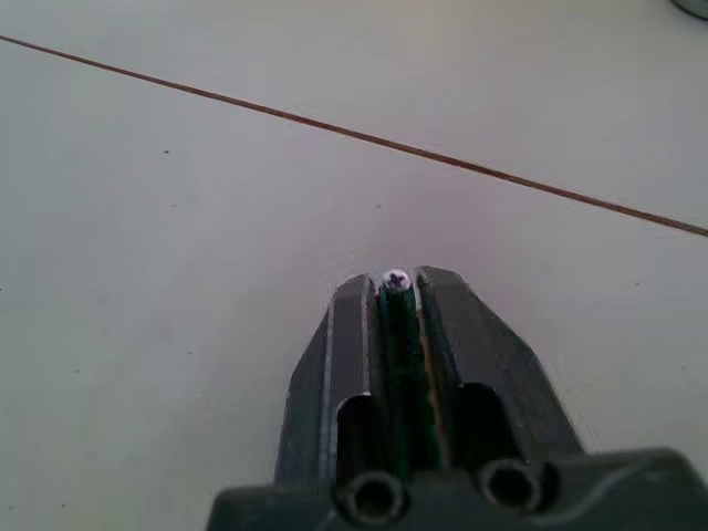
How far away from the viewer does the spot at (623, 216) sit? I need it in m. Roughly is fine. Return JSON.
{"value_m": 0.14}
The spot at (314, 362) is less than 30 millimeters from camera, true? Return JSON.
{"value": false}
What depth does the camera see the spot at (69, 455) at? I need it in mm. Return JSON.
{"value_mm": 101}
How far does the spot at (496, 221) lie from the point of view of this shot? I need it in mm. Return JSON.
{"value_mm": 135}
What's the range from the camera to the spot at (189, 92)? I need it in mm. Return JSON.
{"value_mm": 180}
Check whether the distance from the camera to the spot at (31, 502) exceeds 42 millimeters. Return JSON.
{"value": true}
